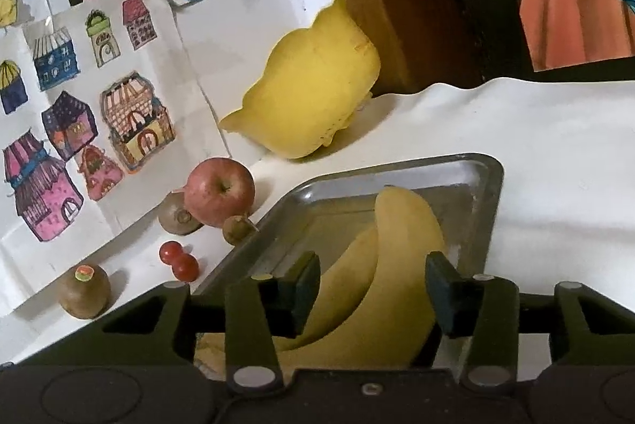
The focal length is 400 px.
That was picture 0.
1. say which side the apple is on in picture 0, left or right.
left
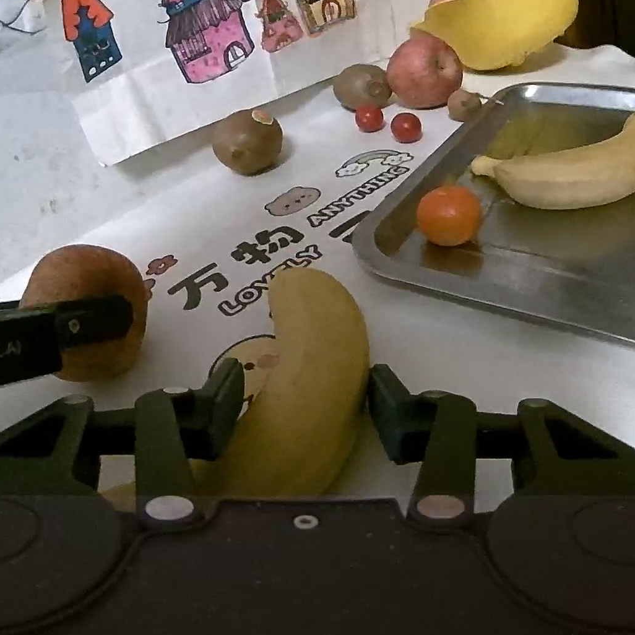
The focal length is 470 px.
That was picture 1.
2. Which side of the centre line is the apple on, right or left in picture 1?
right
